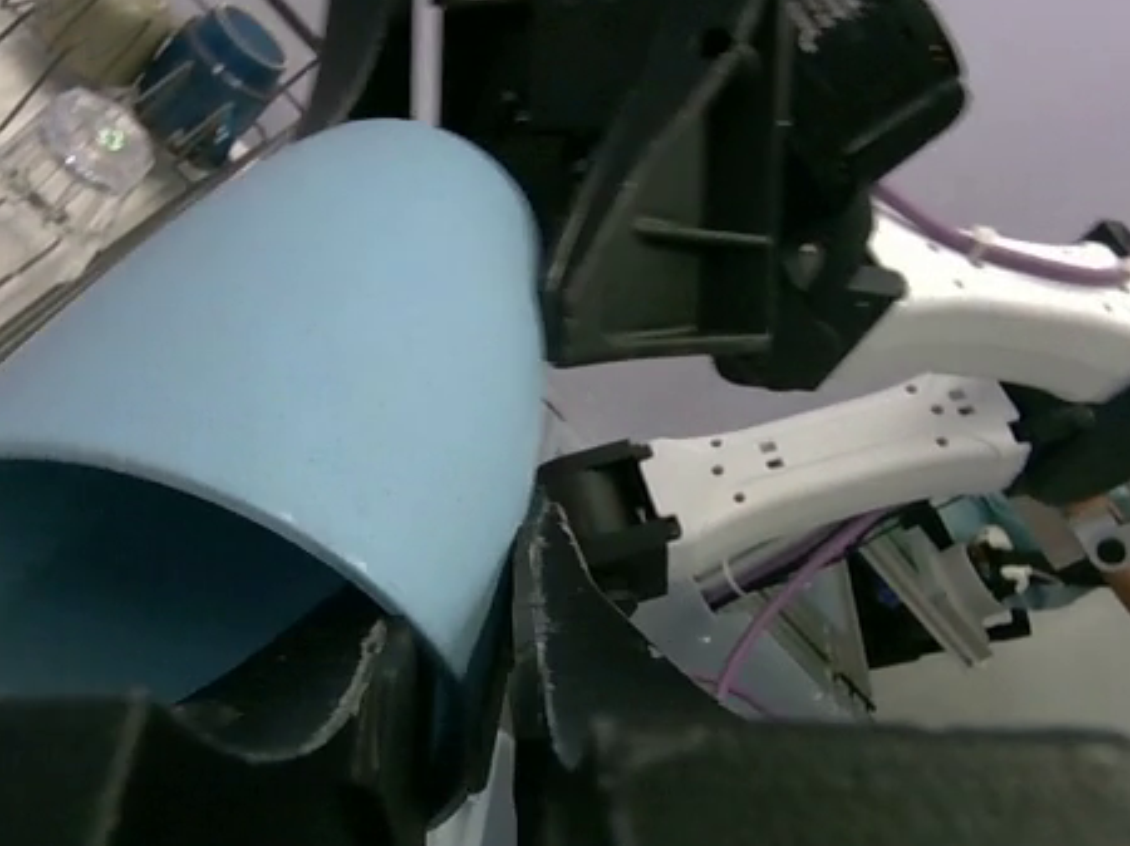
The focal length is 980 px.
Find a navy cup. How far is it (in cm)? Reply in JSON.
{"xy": [219, 64], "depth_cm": 55.9}
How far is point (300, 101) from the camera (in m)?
0.715
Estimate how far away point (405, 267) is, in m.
0.131
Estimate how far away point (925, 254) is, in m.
0.395
